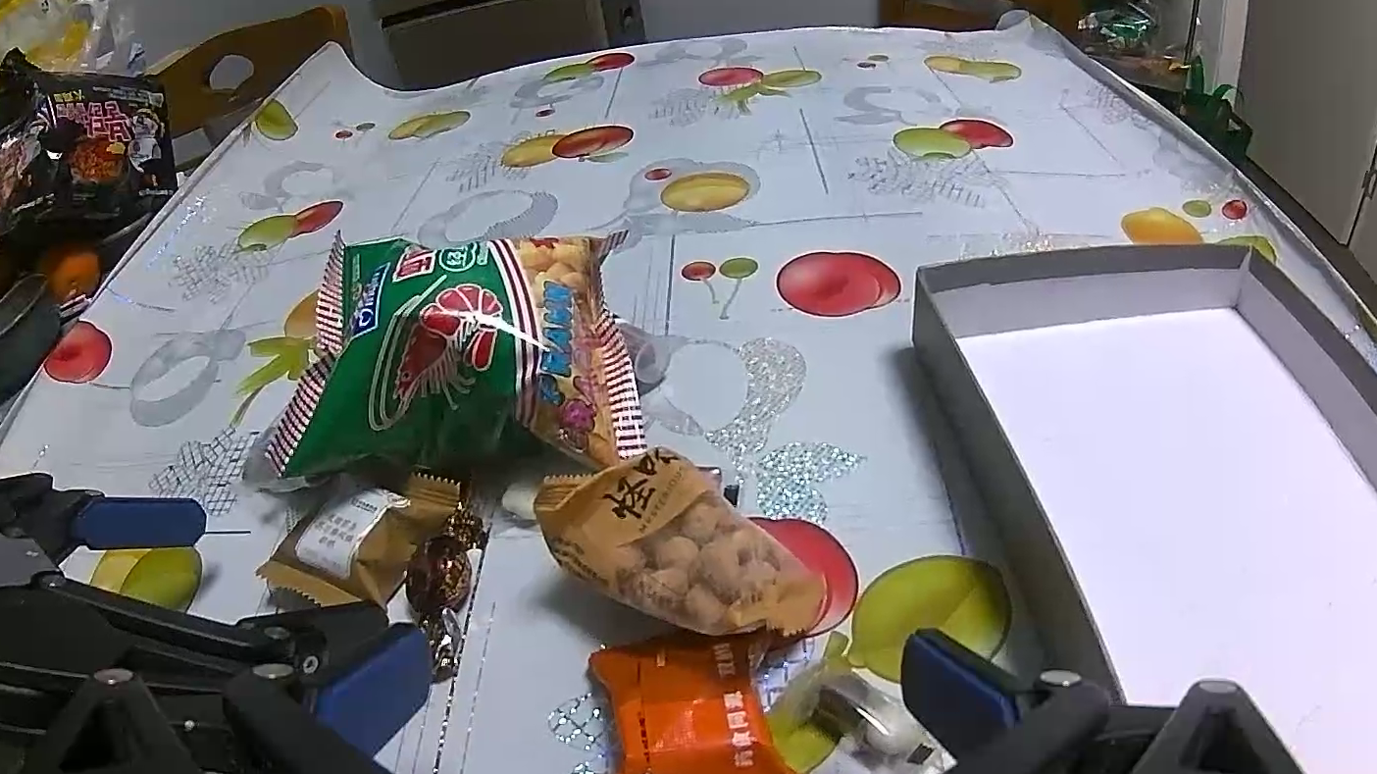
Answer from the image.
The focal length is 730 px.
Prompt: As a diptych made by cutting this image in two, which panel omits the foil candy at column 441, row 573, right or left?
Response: right

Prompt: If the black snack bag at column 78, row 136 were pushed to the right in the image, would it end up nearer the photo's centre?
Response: yes

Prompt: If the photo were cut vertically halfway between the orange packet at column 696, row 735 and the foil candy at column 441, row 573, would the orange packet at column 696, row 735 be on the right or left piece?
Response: right

